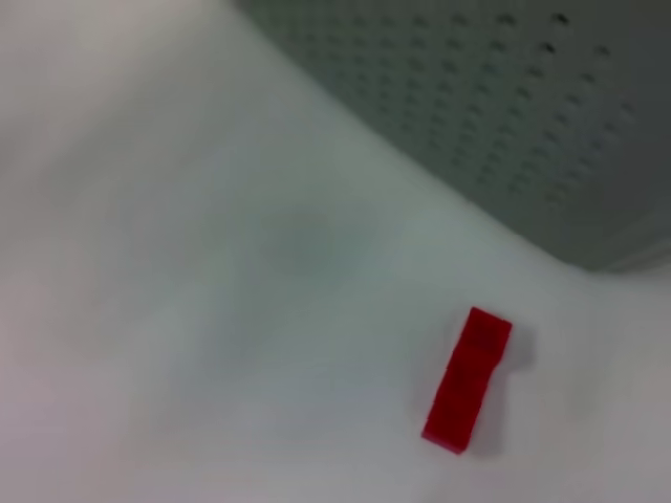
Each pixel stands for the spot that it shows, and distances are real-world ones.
the spot at pixel (293, 353) to the spot at pixel (46, 389) dist:
9.6 centimetres.
depth reading for the red block at (468, 379):
23.0 centimetres.
the spot at pixel (46, 389) distance to camera:
24.6 centimetres.
the spot at pixel (293, 353) z-depth:
24.2 centimetres.
the spot at pixel (391, 423) distance to camera:
23.4 centimetres.
depth reading for the spot at pixel (35, 372):
24.8 centimetres.
line length the red block at (468, 379) to the spot at pixel (391, 423):
3.2 centimetres.
the spot at pixel (452, 233)–the spot at pixel (35, 372) distance:
17.0 centimetres.
